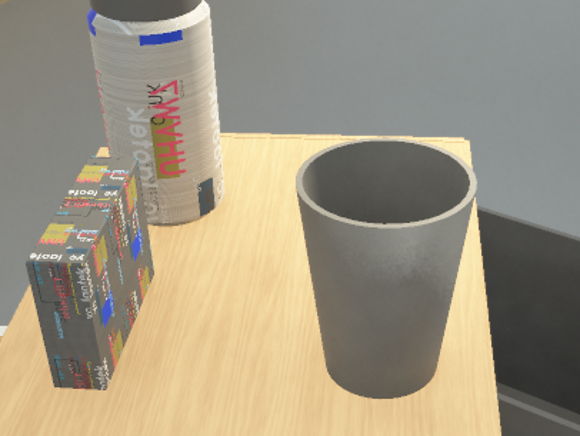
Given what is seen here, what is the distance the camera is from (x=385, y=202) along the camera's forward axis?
19.07 inches

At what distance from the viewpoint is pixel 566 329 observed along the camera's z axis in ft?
3.405

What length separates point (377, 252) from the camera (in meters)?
0.415

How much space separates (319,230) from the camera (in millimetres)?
426

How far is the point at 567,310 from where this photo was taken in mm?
1026

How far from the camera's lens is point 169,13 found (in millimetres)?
541

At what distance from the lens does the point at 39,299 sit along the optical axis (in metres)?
0.458

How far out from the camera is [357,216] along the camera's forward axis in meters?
0.486

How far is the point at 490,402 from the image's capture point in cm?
46.6
